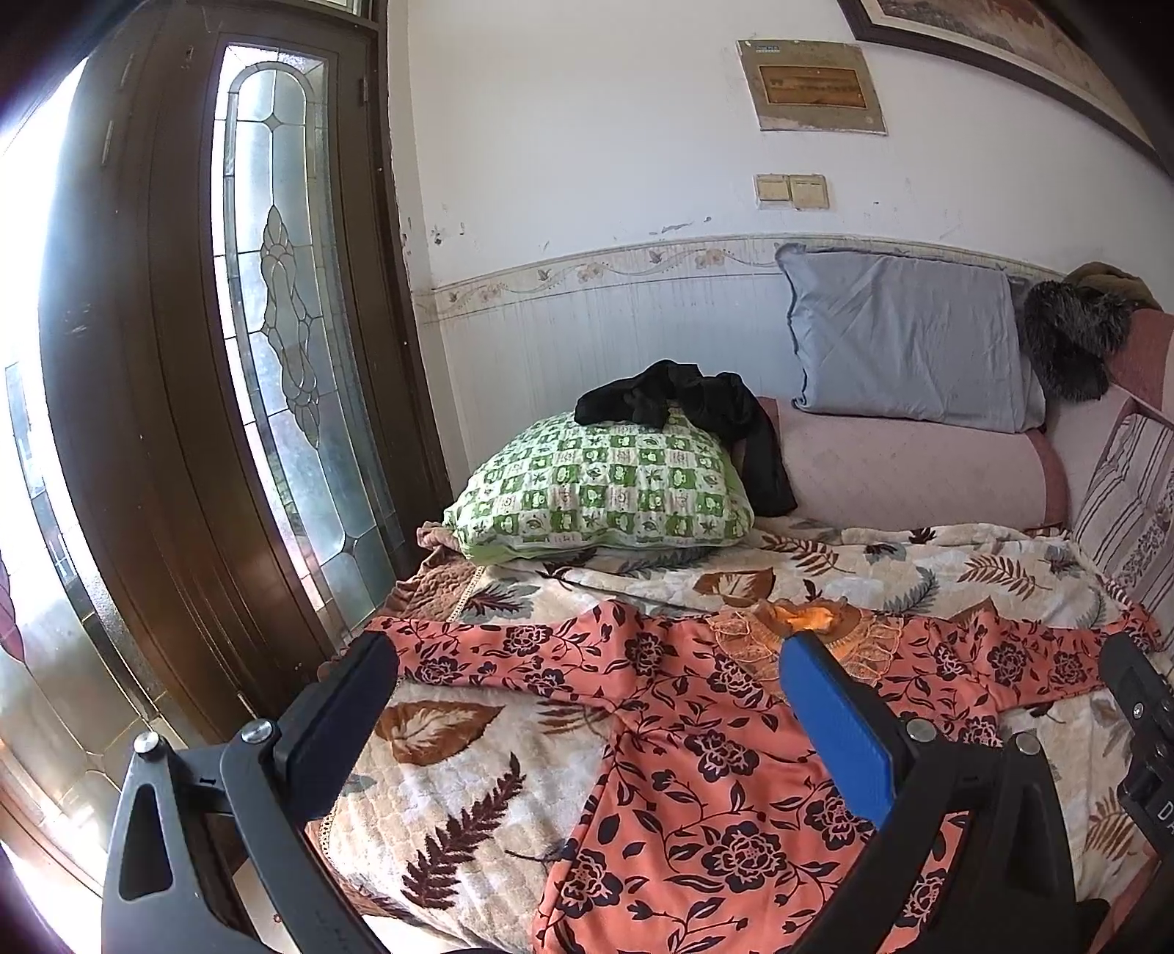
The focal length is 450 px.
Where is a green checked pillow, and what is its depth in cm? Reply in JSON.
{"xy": [564, 485], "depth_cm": 72.6}
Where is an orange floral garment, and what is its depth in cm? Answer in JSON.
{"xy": [715, 836], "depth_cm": 30.9}
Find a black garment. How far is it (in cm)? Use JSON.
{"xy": [719, 402], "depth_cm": 79.8}
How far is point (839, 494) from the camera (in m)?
0.728
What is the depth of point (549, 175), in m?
0.924
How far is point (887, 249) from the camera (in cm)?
70.8
